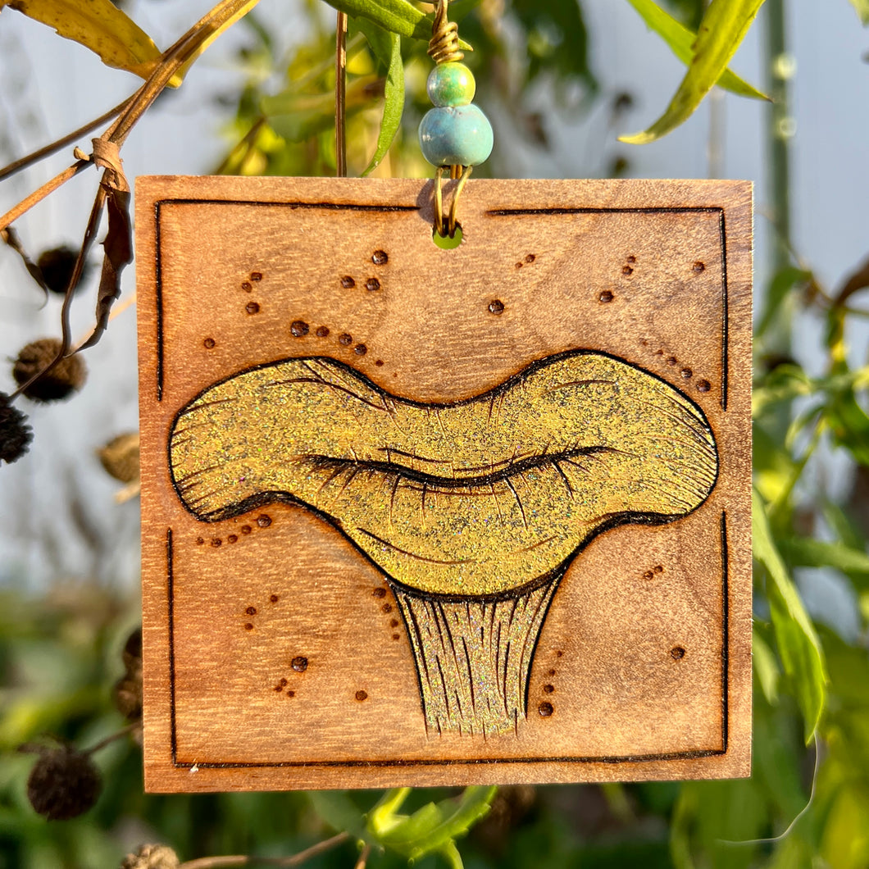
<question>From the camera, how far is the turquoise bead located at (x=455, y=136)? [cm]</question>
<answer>15.5</answer>
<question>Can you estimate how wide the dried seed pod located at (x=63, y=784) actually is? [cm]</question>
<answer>1.0</answer>
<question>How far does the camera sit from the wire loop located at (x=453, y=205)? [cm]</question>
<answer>15.6</answer>
